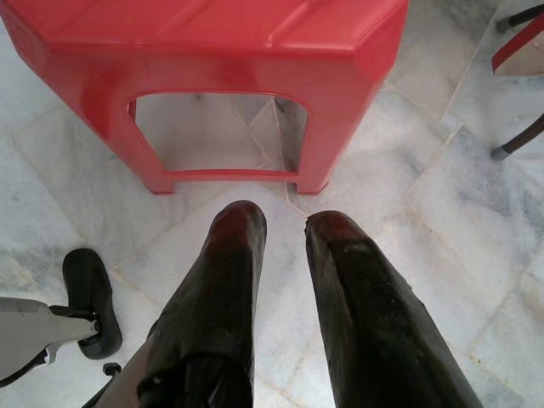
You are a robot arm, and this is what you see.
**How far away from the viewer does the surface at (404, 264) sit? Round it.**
26 inches

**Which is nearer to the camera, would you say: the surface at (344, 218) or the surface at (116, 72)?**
the surface at (344, 218)

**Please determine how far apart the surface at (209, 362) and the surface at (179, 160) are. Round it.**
24 inches

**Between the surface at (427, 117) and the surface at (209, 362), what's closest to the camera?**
the surface at (209, 362)

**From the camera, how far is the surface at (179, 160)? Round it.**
26 inches

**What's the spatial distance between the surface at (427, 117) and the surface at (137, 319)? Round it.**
27 inches

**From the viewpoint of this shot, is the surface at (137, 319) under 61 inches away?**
yep

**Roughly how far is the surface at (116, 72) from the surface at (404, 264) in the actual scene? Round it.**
24 inches

